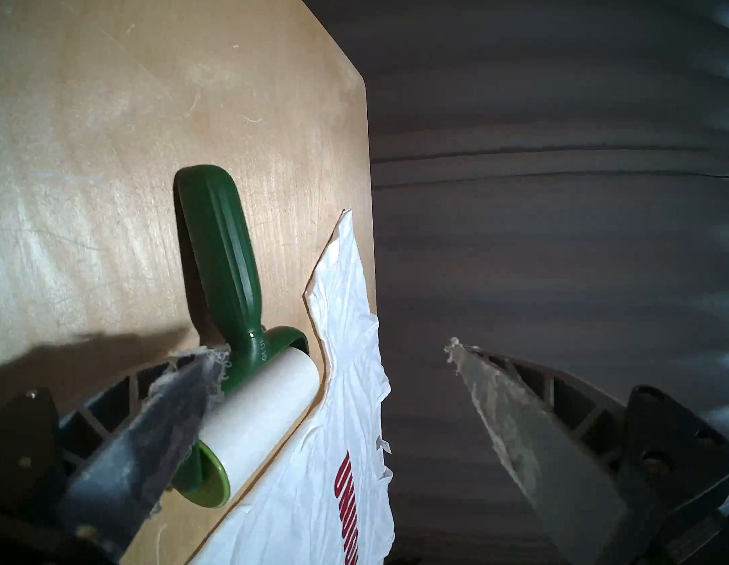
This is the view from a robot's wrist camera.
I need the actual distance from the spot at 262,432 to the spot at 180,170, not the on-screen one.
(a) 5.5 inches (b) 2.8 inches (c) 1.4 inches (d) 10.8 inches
(a)

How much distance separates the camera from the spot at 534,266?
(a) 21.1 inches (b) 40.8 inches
(b)

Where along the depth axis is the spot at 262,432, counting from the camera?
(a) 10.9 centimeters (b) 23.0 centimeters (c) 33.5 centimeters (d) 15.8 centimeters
(d)

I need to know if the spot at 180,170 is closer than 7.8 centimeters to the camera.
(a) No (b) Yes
(a)

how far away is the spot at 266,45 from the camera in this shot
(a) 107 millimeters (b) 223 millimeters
(b)

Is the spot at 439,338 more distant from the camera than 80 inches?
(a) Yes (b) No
(b)

